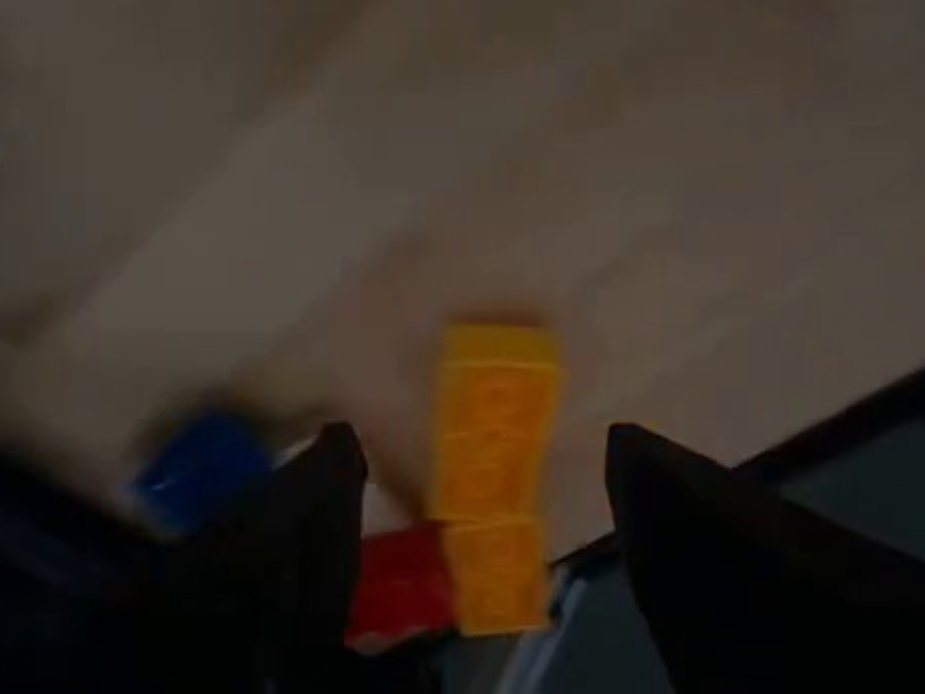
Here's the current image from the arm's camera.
If the blue brick at (205, 468) were slid straight toward the long orange-yellow brick at (490, 474), would it move left or right across the image?
1: right 2: left
=> 1
Which object has less sideways clearance from the picture's left border, the blue brick at (205, 468) or the red brick at (395, 581)?
1: the red brick 2: the blue brick
=> 2
